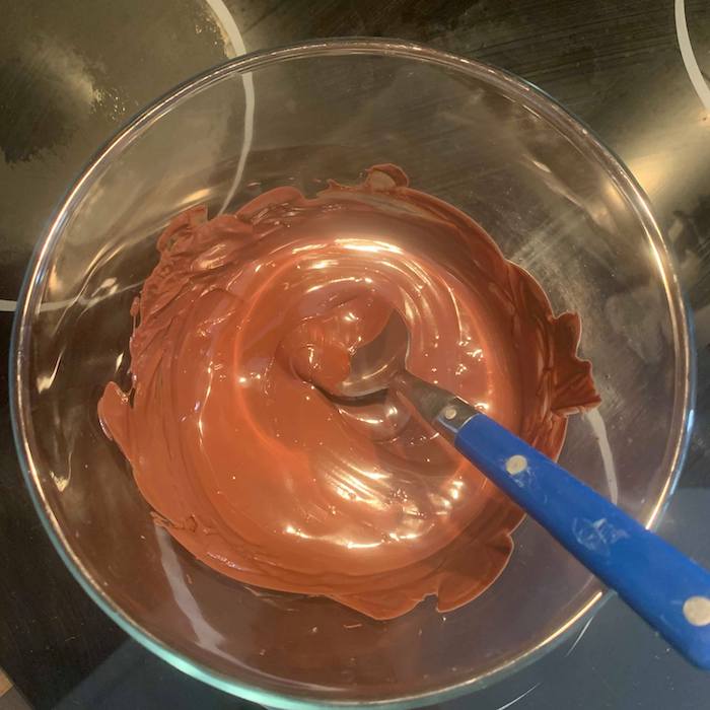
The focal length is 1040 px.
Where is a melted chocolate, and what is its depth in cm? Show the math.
Position in the image: (305, 445)
Endpoints: (111, 384), (593, 405)
Apparent size = sqrt((593 - 111)^2 + (405 - 384)^2) = 482 px
Actual size ≈ 16.0 cm
Distance from the camera = focal length * actual size / apparent size = 1040 * 16.0 / 482 = 34.5 cm
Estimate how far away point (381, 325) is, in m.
0.354
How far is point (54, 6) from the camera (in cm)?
35.9
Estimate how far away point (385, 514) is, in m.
0.340
